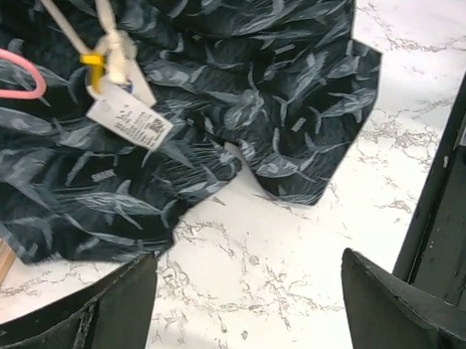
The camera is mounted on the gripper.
(1) How far would I have to move to get from the white tag at (x=115, y=109) to the cloth at (x=250, y=60) in a straight line?
Options: 99 millimeters | 339 millimeters | 183 millimeters
Solution: 183 millimeters
(2) Looking at the white tag at (x=115, y=109), how wide is it?
Options: 9 millimeters | 20 millimeters | 4 millimeters | 43 millimeters
Solution: 43 millimeters
(3) Which is the more distant of the cloth at (x=250, y=60) and the white tag at (x=115, y=109)?
Options: the white tag | the cloth
Solution: the cloth
